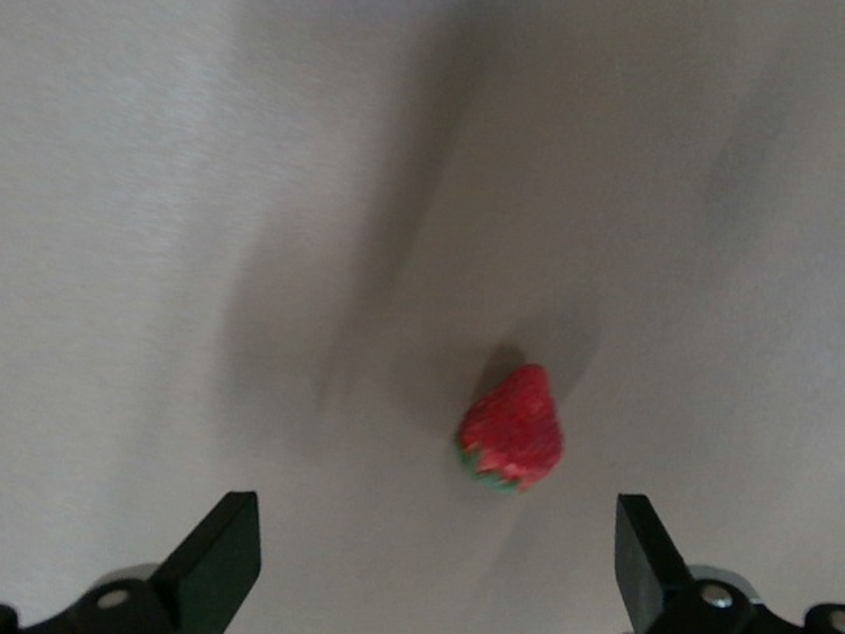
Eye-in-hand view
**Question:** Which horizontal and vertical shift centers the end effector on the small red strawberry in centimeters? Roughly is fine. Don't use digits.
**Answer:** Two centimetres to the right; one centimetre up

